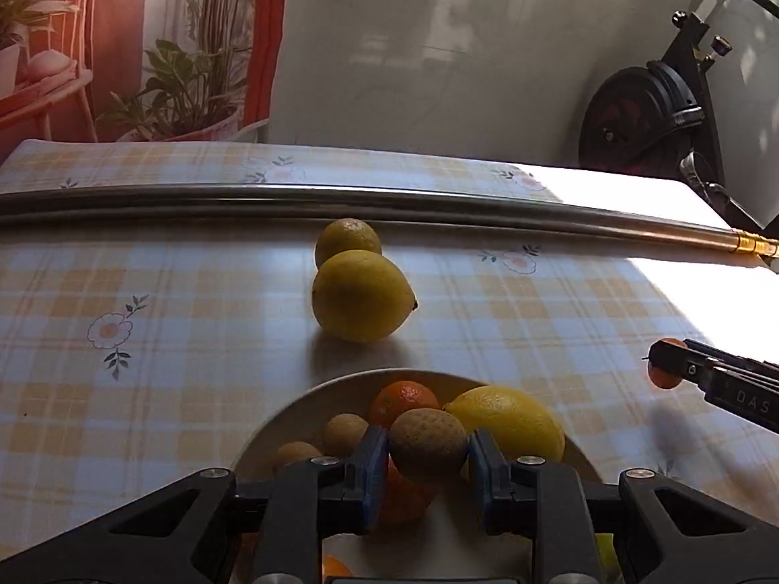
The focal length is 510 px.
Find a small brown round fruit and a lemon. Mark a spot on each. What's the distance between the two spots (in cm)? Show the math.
Small brown round fruit: pixel (428, 443), depth ~ 13.8 cm
Lemon: pixel (512, 420), depth ~ 23.2 cm
Gap in the image plane ~ 4.2 cm
Depth gap = 23.2 - 13.8 = 9.4 cm
Total distance = sqrt(gap in the image plane**2 + depth gap**2) = sqrt(4.2**2 + 9.4**2) = 10.3 cm
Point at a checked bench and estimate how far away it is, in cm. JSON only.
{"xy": [99, 336], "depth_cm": 27.1}
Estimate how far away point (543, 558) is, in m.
0.068
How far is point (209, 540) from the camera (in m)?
0.074
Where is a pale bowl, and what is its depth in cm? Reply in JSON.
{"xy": [301, 413], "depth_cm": 24.3}
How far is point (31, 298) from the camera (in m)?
0.272
